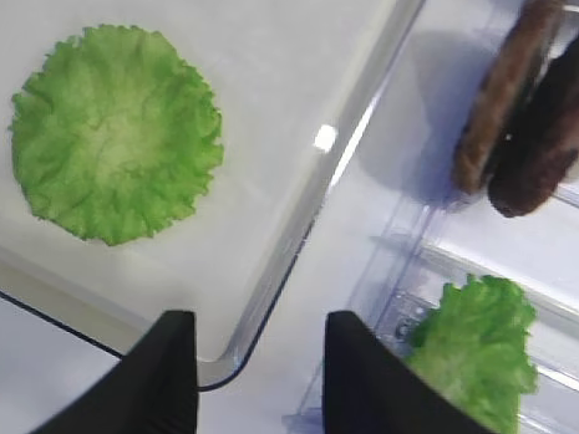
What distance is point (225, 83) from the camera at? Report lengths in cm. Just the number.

33.5

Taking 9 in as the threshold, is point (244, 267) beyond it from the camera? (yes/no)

yes

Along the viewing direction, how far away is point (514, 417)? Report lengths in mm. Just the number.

226

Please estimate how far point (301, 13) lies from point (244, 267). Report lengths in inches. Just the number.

5.6

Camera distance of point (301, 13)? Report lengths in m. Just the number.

0.332

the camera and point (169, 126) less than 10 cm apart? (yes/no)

no

